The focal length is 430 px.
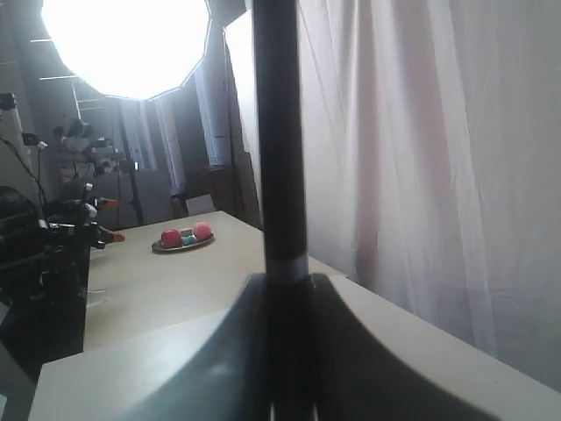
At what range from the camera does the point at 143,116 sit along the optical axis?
13.642 ft

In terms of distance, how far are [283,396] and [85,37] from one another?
277.3 cm

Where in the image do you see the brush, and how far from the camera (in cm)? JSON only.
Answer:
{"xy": [279, 132], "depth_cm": 8.3}

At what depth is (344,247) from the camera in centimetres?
139.5

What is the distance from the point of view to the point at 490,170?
771mm

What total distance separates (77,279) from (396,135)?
107.7cm

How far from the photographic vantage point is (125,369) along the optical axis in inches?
35.48

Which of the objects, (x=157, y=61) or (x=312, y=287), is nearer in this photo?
(x=312, y=287)

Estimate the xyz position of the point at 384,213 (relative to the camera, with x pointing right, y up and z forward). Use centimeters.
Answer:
(27.6, -5.9, 113.8)

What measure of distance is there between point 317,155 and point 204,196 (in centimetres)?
205.8

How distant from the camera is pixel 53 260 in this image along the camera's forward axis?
134.1 centimetres

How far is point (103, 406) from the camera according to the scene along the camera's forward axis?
77.6cm

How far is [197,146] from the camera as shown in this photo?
395.7cm

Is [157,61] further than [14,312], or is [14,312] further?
[157,61]

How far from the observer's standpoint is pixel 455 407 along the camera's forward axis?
0.06 meters

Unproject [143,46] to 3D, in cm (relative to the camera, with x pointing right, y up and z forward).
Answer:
(-85.8, 91.4, 273.7)

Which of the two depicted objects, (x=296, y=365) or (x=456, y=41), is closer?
(x=296, y=365)

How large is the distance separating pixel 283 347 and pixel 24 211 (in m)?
1.68
